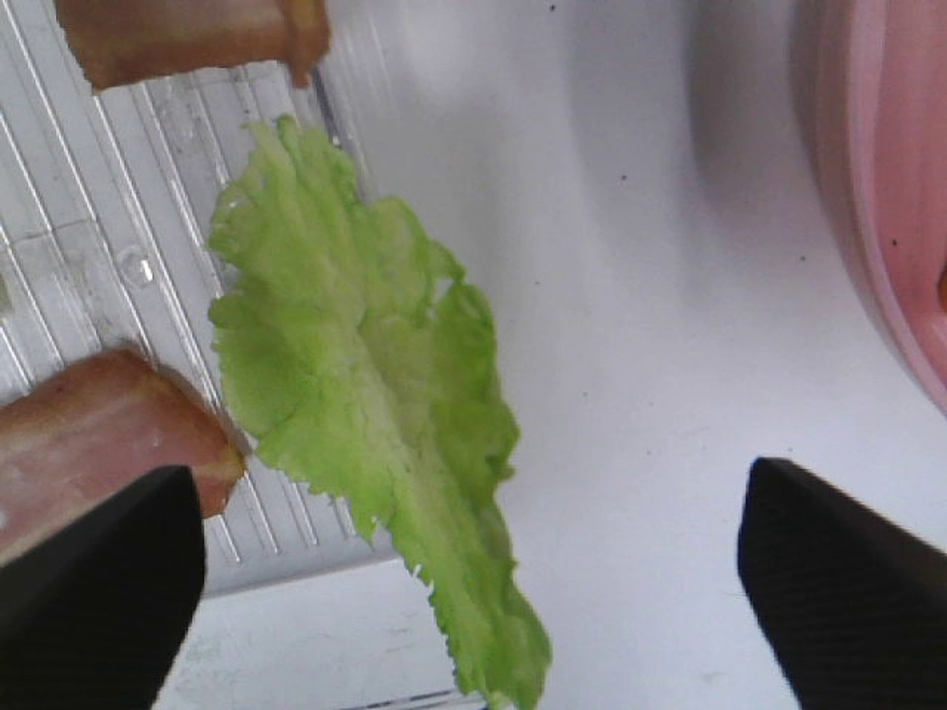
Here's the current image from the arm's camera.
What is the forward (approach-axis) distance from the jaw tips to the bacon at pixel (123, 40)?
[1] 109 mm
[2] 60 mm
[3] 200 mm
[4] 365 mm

2

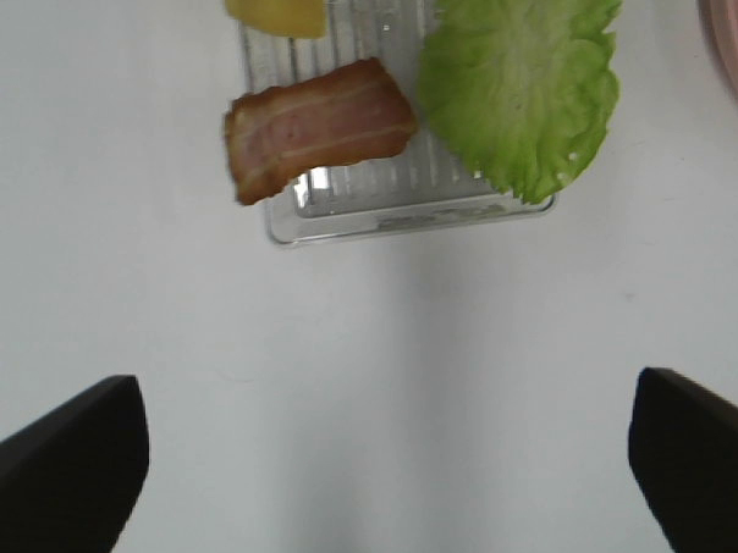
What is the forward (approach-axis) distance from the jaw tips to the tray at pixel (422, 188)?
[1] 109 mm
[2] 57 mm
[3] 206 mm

3

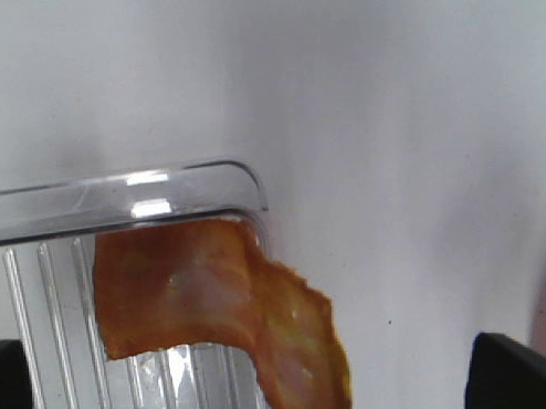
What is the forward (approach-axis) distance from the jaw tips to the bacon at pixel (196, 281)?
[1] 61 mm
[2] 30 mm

1

